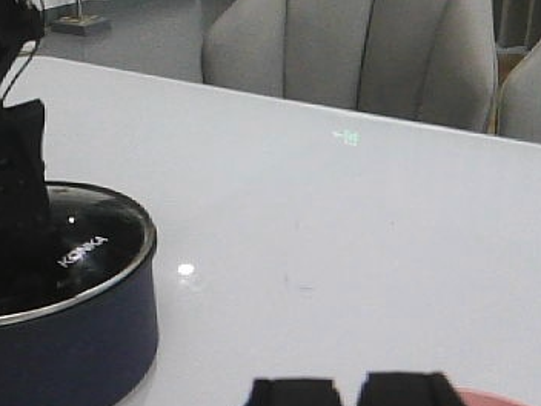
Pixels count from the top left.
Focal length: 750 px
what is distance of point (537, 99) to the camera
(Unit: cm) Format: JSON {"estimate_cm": 103.5}
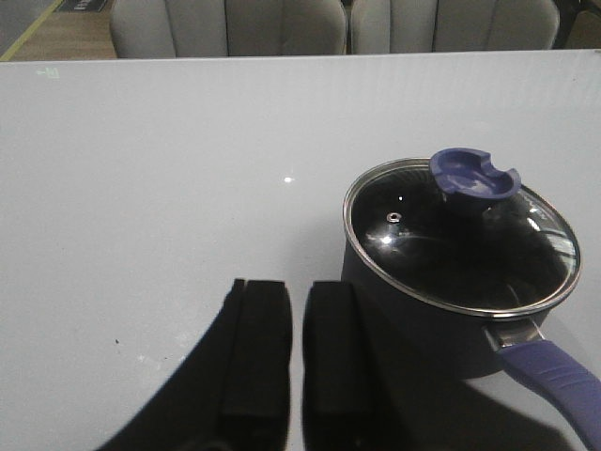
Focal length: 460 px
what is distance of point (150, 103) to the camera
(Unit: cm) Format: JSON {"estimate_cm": 66.9}
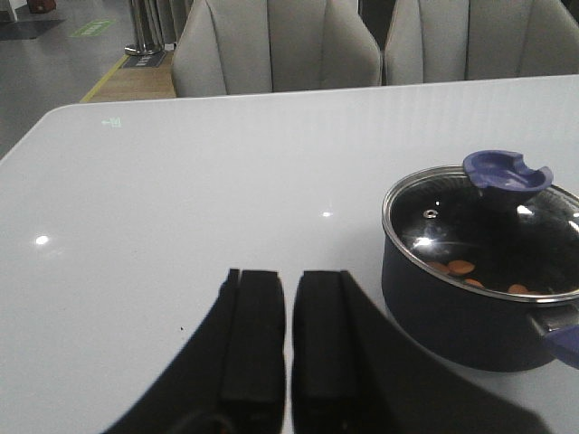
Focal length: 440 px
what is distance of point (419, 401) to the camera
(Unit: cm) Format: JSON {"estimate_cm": 6.4}
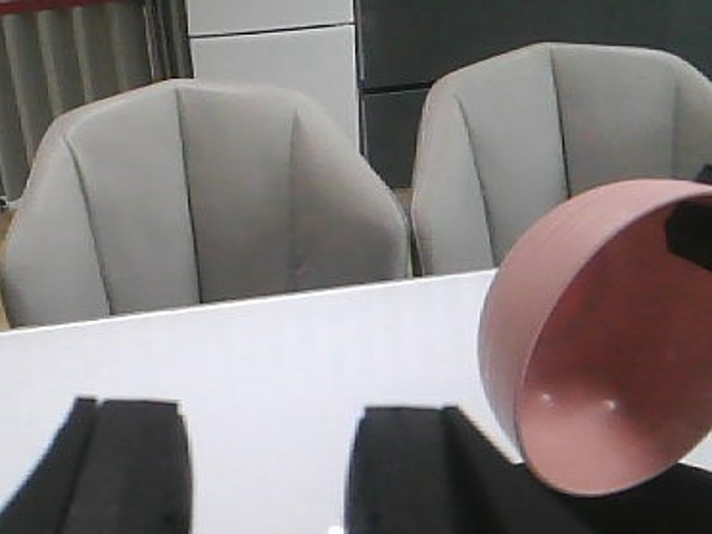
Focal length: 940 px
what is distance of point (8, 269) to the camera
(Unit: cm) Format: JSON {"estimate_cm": 103.9}
